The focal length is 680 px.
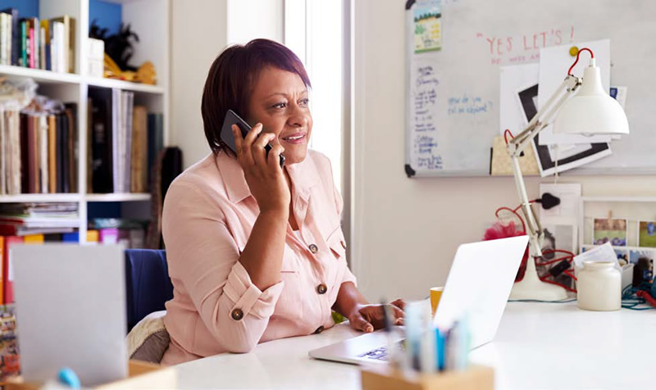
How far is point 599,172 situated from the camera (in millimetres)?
2090

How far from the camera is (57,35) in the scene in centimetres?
274

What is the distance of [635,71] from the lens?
203 cm

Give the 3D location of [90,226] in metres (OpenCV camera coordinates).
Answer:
(-1.02, 0.14, 2.93)

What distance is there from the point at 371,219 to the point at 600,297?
106cm

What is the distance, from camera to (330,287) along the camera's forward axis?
5.19 ft

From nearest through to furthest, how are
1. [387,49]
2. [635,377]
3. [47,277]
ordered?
1. [47,277]
2. [635,377]
3. [387,49]

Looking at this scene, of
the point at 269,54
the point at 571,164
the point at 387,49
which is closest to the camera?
the point at 269,54

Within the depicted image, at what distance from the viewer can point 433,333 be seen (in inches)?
27.9

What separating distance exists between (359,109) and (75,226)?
1.26 m

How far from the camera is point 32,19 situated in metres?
2.69

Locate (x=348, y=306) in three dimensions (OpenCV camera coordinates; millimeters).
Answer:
(51, 273, 1672)

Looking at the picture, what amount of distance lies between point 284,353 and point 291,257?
27 centimetres

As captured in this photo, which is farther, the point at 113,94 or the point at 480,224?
the point at 113,94

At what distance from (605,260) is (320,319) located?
3.19ft

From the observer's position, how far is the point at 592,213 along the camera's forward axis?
2094mm

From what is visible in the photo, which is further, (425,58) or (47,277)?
(425,58)

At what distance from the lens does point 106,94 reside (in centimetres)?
293

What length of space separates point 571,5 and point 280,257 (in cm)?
139

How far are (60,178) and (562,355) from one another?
2208 mm

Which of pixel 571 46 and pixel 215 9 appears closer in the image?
pixel 571 46

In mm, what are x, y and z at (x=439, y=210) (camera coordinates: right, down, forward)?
(403, 55, 2447)

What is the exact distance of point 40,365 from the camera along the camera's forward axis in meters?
0.69
